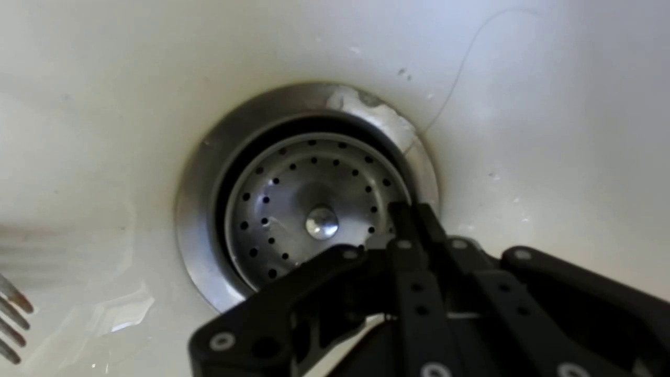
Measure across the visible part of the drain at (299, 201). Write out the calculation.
True span ≈ 7.5 cm
Endpoints: (224, 234), (391, 162)
Span in the image = √((391 - 224)² + (234 - 162)²) = 182 px
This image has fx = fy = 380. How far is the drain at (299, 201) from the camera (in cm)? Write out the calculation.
Distance from the camera = focal length · true span / span in the image = 380 · 7.5 / 182 = 15.7 cm
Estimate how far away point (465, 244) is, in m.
0.129
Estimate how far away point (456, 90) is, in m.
0.158
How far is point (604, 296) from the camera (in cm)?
10.0
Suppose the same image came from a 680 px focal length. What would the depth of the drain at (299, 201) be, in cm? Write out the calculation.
Distance from the camera = focal length · true span / span in the image = 680 · 7.5 / 182 = 28.0 cm
